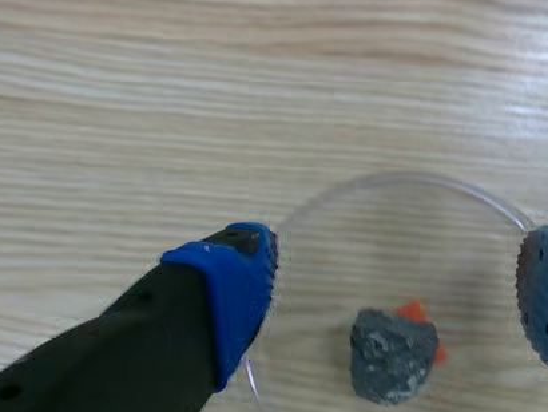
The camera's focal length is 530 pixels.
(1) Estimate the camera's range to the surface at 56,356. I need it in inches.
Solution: 2.8 in
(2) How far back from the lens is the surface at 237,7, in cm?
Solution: 16.3 cm
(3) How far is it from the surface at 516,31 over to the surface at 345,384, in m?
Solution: 0.113 m
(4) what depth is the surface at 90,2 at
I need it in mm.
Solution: 174 mm
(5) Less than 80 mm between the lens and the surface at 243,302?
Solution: nope
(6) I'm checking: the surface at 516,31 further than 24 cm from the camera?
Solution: nope
